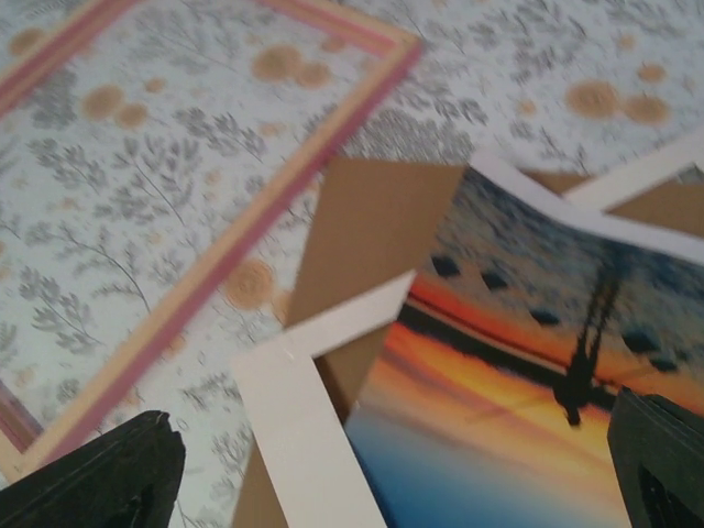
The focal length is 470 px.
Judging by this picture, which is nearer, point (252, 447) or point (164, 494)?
point (164, 494)

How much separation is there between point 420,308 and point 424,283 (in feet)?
0.055

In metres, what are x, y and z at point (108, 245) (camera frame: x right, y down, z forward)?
(-0.197, -0.015, 0.396)

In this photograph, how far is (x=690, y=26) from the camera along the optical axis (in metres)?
0.374

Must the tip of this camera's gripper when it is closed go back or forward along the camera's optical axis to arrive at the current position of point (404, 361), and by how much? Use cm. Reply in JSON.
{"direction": "forward", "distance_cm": 20.2}

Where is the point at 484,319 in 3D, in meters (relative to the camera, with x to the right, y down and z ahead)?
(0.086, 0.036, 0.301)

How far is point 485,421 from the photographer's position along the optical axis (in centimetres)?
28.0

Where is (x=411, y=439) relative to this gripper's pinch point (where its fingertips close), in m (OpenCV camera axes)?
(0.028, 0.071, 0.188)

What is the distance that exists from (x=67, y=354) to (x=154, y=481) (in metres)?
0.326

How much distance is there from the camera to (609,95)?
36.3cm

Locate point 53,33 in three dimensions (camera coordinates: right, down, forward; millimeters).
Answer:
(-306, -237, 508)

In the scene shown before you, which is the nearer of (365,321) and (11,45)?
(365,321)

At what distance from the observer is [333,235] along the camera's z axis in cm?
35.6

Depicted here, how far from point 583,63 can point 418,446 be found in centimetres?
33.2

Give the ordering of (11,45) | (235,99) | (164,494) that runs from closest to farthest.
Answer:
(164,494), (235,99), (11,45)

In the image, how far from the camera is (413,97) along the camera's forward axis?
39.9cm

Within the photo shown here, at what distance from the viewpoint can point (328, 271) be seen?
1.132 feet

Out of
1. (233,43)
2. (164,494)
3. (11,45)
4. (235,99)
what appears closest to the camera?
(164,494)

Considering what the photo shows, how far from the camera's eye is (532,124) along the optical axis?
14.38 inches

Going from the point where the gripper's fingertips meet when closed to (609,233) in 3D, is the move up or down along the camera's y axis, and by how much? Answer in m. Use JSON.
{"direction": "up", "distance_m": 0.056}

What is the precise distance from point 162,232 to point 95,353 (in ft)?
0.339

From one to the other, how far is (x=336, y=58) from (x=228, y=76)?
103 millimetres

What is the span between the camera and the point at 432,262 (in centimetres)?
30.6

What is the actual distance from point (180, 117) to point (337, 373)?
0.282 metres

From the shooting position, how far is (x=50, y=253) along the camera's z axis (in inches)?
15.92

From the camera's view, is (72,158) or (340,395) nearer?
(340,395)

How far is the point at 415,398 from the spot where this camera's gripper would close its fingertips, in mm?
203
